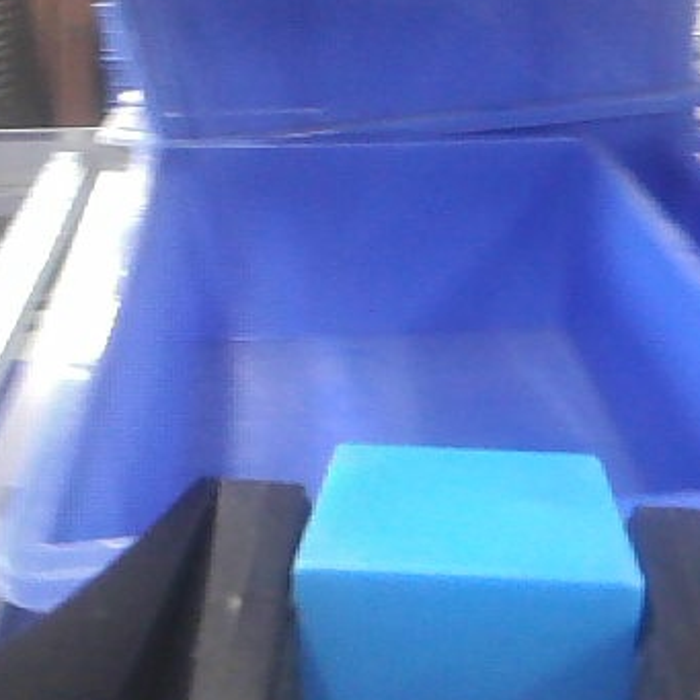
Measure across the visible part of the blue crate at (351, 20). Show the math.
True span ≈ 44.0 cm
Edge pixels: (126, 20), (692, 20)
Span in the image = 692 − 126 = 566 px
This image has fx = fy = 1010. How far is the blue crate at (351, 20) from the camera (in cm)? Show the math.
Distance from the camera = focal length × true span / span in the image = 1010 × 44.0 / 566 = 78.5 cm
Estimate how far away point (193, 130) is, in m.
0.784
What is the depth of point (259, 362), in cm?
81.9
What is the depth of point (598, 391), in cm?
75.4
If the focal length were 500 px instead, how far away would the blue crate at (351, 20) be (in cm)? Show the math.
Distance from the camera = focal length × true span / span in the image = 500 × 44.0 / 566 = 38.9 cm
